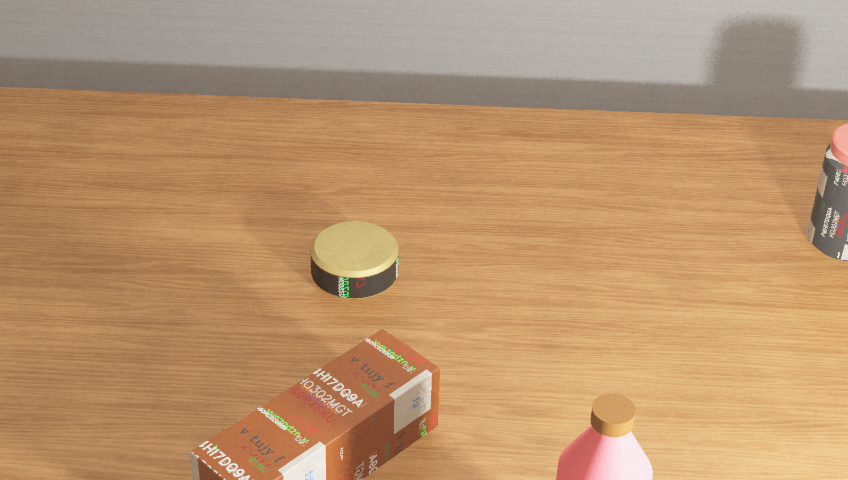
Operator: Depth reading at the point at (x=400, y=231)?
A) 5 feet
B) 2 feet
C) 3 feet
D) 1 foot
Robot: A
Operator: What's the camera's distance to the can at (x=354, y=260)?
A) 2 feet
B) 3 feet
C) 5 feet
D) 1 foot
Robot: C
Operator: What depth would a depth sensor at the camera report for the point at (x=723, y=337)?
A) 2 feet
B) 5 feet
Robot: B
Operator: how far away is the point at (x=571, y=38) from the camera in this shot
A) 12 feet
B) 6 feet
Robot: B
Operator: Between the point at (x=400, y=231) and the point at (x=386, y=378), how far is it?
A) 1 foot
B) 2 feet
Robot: A
